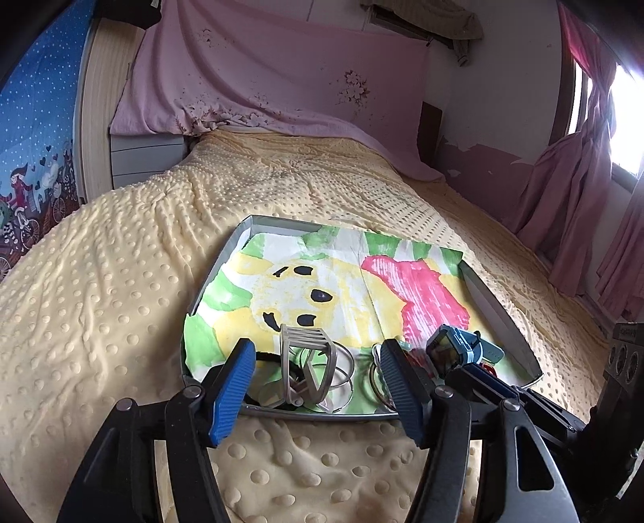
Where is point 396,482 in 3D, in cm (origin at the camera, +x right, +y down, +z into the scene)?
(5.1, 13.2, 11.7)

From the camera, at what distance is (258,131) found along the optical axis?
915 millimetres

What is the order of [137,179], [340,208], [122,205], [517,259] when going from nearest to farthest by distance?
[122,205] → [340,208] → [517,259] → [137,179]

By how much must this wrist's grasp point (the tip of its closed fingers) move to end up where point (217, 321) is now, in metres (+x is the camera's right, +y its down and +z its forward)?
(-0.083, -0.001, 0.061)

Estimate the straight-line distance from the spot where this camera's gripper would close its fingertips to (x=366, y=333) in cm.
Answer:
11.2

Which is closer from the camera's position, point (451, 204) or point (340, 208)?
point (340, 208)

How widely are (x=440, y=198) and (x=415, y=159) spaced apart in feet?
1.191

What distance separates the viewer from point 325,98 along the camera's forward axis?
112.7cm

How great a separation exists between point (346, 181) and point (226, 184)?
1.126ft

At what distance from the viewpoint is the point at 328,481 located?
11.1 cm

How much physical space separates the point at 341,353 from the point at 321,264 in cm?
13.8

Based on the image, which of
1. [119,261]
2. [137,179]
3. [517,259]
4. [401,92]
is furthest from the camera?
[401,92]

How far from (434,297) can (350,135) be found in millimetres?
937

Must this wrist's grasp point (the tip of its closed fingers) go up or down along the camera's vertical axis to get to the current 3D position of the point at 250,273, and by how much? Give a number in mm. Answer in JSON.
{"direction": "up", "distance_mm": 42}

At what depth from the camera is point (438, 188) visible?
1160 mm

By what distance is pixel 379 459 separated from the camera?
0.424ft

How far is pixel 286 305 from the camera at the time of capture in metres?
0.240

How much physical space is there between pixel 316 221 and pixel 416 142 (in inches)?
54.55

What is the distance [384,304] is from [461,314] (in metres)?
0.121

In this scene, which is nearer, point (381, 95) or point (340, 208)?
point (340, 208)

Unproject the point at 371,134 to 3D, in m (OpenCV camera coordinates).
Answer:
(0.318, -0.873, 1.276)

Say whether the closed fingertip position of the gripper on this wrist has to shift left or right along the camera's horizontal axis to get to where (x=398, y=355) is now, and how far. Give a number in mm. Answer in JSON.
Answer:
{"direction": "right", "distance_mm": 34}

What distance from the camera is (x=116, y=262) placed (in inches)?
8.20

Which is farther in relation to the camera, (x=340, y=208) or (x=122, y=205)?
(x=340, y=208)

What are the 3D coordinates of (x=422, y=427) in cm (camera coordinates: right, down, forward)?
(3.3, 4.6, 6.4)

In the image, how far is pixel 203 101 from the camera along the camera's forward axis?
0.821m

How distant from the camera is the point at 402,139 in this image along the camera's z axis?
1319 mm
